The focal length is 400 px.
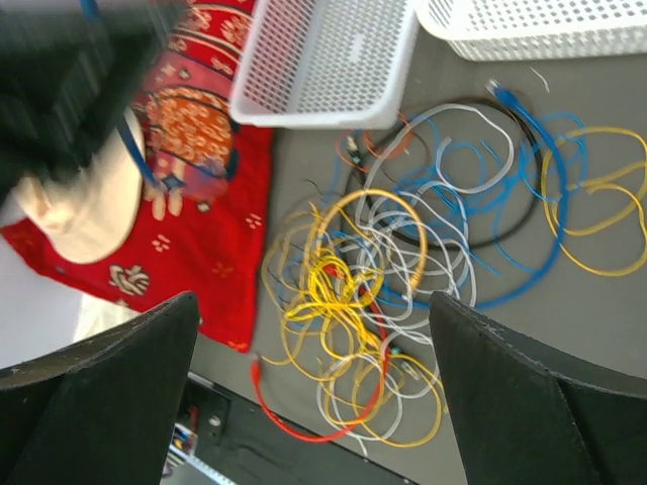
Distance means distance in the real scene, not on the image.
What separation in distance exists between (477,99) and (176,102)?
16.84 inches

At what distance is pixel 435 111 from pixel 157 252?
1.452ft

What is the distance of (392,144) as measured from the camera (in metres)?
0.56

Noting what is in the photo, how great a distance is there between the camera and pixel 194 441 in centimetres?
62.3

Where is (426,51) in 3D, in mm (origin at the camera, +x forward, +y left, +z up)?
(562, -147, 279)

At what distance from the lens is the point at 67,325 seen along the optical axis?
2.554 ft

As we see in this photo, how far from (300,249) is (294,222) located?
4.5 cm

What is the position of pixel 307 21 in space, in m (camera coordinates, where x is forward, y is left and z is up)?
(0.666, 0.026, 0.380)

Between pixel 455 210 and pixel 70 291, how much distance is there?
73.2 centimetres

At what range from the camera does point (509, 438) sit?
0.09 meters

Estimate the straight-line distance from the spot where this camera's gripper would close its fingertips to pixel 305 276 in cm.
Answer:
43.7

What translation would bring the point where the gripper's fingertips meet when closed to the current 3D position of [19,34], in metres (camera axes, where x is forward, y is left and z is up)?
(0.011, 0.120, 0.106)

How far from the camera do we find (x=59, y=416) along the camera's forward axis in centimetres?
6.8

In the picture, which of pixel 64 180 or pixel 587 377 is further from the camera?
pixel 64 180

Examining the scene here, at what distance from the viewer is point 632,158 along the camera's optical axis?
41.3cm

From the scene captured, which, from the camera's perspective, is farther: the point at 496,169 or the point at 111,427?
the point at 496,169

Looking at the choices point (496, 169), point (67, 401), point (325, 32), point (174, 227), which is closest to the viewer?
point (67, 401)

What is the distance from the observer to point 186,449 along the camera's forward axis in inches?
24.79

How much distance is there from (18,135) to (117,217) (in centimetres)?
43.1

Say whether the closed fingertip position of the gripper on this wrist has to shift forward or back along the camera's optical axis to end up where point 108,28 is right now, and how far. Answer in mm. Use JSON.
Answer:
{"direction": "forward", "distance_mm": 21}

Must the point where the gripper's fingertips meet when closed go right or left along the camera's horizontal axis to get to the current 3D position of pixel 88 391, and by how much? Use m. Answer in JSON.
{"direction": "left", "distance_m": 0.042}

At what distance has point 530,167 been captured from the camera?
46.2 centimetres

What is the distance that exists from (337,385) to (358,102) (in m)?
0.41

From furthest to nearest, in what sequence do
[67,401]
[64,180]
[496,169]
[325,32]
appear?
[325,32] > [496,169] > [64,180] > [67,401]

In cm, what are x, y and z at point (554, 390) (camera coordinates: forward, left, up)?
(7.0, -4.2, -2.6)

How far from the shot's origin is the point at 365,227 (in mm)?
551

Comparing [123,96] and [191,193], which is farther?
[191,193]
